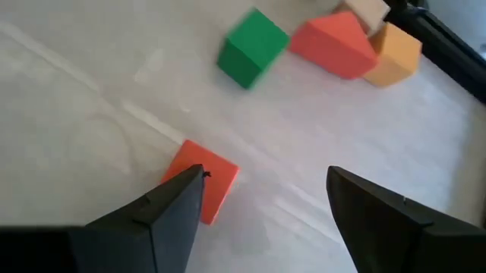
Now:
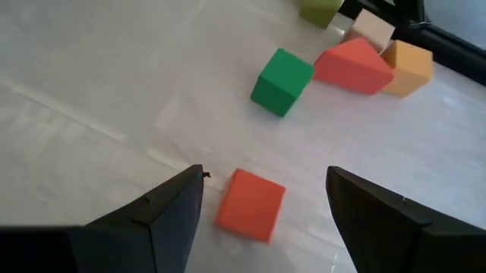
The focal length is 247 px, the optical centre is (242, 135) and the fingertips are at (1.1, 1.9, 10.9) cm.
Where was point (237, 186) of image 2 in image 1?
[184, 158]
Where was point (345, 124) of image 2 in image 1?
[314, 107]
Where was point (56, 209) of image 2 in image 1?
out of view
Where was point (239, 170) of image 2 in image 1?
[188, 141]
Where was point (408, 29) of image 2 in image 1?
[405, 13]
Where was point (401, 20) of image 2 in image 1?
[399, 1]
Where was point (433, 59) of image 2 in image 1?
[421, 51]
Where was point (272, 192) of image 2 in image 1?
[224, 171]
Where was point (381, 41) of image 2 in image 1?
[371, 20]
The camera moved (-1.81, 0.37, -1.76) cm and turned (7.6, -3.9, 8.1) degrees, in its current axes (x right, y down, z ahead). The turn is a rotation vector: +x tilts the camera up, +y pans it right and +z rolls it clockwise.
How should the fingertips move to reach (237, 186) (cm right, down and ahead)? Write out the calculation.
Same point in image 1: (184, 158)
Lens distortion: small
Corrected for the turn = (184, 158) rotated by (-7.6, 3.9, -8.1) degrees = (206, 198)
Shift in x = 206 - 237 = -31 px
Pixels from centre = 206 - 242 = -36 px
Depth = (focal length * move right - pixels from centre * move ahead) / shift = (247 * (-1.81) - (-36) * (-1.76)) / (-31) = (-447.07 - 63.36) / (-31) = -510.43 / (-31) = 16.5 cm
Right of the camera = (x - centre x) * depth / focal length = (237 - 242) * 16.5 / 247 = -0.3 cm
Down from the camera = (y - centre y) * depth / focal length = (186 - 135) * 16.5 / 247 = 3.4 cm
Offset = (right, down, depth) - fingertips = (-0.3, 3.4, 16.5) - (1.1, 1.9, 10.9) = (-1.4, 1.5, 5.6) cm
Is that point where the fingertips would close? no
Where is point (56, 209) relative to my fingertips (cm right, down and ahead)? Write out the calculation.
Same point in image 1: out of view, so can't triangulate
Estimated depth: about 14.1 cm
Right of the camera: about -10.8 cm
Down from the camera: about 4.3 cm
Offset = (right, down, depth) - fingertips = (-10.8, 4.3, 14.1) - (1.1, 1.9, 10.9) = (-11.9, 2.4, 3.2) cm
Is that point where the fingertips would close? no
